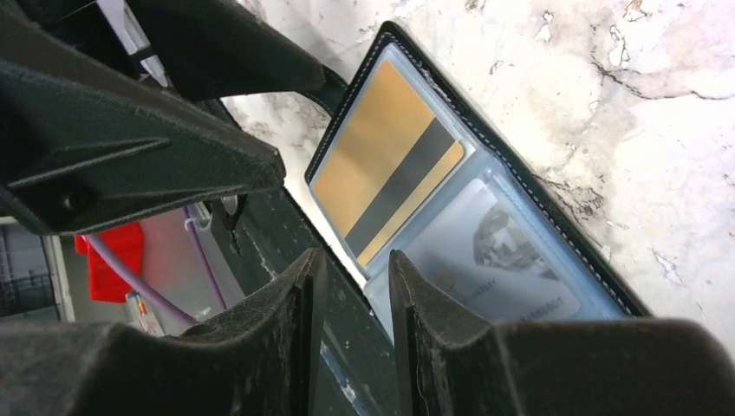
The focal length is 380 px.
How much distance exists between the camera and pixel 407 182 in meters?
0.158

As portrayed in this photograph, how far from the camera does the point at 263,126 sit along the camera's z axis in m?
0.265

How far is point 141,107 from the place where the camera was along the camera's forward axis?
105 millimetres

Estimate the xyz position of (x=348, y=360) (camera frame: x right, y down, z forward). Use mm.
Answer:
(-13, 93, 232)

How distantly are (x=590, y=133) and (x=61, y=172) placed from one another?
0.533 feet

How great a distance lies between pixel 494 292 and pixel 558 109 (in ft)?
0.213

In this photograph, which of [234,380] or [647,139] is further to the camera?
[647,139]

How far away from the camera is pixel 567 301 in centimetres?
11.6

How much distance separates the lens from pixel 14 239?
1934 millimetres

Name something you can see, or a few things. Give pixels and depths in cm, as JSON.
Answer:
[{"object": "gold card", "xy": [386, 173], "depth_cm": 16.7}, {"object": "grey card", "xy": [498, 251], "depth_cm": 13.1}, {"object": "holder", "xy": [520, 173], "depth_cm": 12.6}]

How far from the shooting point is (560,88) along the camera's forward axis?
0.385 ft

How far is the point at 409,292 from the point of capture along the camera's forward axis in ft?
0.318

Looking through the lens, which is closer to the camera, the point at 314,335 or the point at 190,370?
the point at 190,370

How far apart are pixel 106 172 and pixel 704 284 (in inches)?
7.11

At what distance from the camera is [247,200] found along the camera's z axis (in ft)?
0.990

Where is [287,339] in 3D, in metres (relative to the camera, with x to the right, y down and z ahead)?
(-0.018, 0.028, 0.082)

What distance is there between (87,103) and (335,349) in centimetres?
19.1

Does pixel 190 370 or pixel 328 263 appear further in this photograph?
pixel 328 263
